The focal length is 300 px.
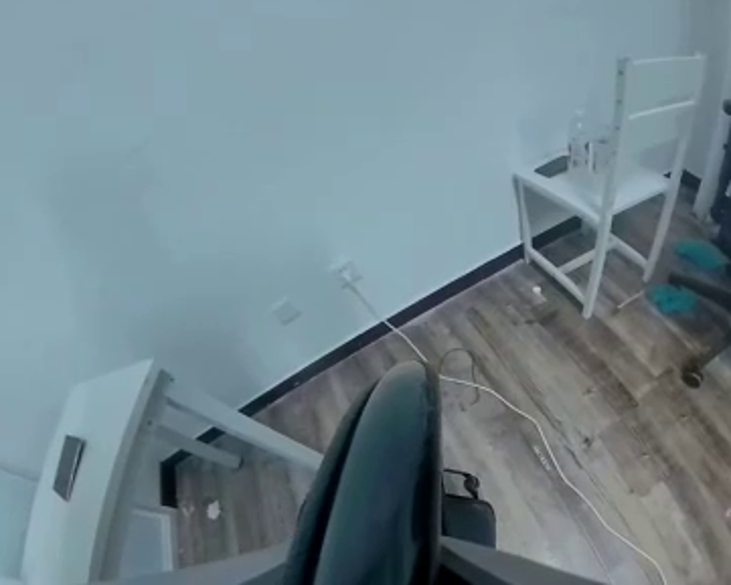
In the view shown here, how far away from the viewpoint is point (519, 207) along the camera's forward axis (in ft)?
3.772

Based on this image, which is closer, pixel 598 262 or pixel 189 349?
pixel 598 262

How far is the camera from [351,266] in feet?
3.595

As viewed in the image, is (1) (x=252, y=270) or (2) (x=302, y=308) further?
(2) (x=302, y=308)

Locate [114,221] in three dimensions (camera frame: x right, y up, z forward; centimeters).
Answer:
(-68.1, 23.5, 74.6)

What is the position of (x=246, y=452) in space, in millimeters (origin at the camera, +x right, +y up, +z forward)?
(-564, -701, 1219)

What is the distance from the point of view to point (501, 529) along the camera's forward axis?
648 mm

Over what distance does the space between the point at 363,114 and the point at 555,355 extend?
38.25 inches

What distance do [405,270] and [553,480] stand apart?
0.885 meters

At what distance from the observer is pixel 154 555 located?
2.967 ft

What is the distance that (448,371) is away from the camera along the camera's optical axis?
1087mm

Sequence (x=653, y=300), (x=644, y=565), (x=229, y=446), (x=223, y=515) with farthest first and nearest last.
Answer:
(x=229, y=446) → (x=223, y=515) → (x=653, y=300) → (x=644, y=565)

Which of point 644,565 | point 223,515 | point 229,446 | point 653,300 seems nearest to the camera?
point 644,565

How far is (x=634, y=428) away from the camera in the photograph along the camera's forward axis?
68.2cm

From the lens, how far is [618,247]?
3.585 feet

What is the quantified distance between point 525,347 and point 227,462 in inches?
52.45

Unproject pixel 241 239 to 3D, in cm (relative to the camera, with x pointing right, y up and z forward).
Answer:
(-36.7, 16.8, 91.9)

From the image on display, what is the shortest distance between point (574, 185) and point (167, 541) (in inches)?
86.75

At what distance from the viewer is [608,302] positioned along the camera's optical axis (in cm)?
101.0

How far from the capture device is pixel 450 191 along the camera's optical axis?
1046mm

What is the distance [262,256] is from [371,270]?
15.06 inches

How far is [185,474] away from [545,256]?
2.072 meters
